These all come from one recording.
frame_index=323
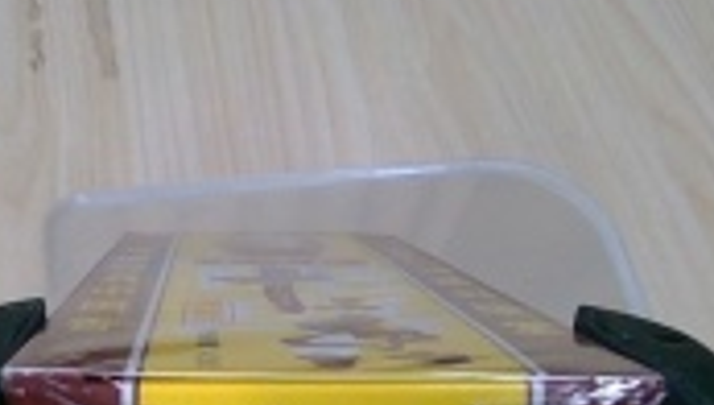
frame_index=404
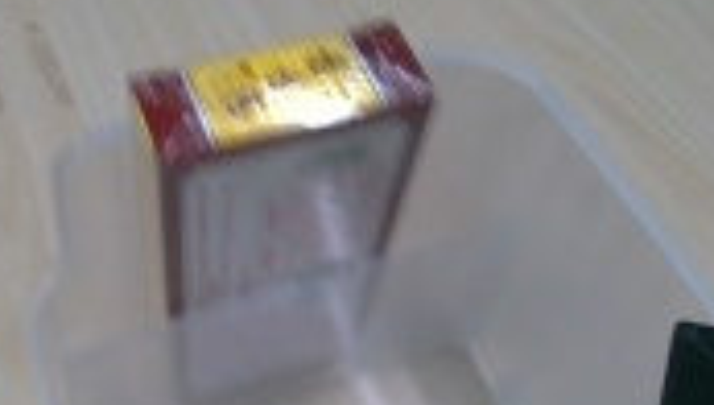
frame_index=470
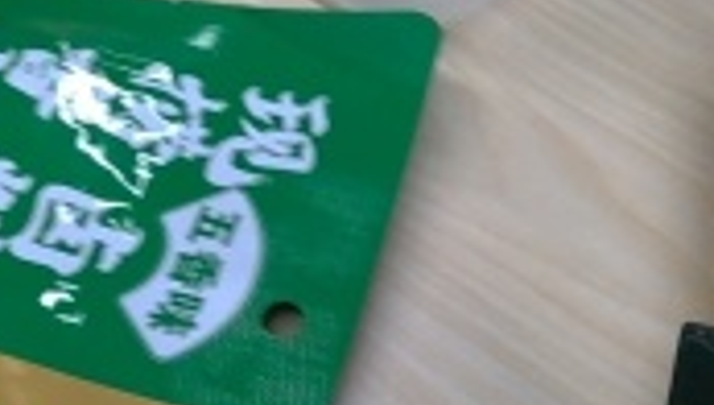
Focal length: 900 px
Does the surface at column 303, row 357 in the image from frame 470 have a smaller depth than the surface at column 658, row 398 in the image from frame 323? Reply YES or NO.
NO.
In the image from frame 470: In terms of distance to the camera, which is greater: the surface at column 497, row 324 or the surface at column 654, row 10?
The surface at column 654, row 10.
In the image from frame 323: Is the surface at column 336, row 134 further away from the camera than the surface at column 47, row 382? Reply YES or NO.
YES.
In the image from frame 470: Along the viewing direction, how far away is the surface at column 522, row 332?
17.9 cm.
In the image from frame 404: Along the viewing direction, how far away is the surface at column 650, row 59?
40.1 cm.
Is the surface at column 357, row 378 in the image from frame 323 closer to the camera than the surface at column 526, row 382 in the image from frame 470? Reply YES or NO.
YES.
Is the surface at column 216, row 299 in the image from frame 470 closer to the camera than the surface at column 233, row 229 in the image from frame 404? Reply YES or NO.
YES.
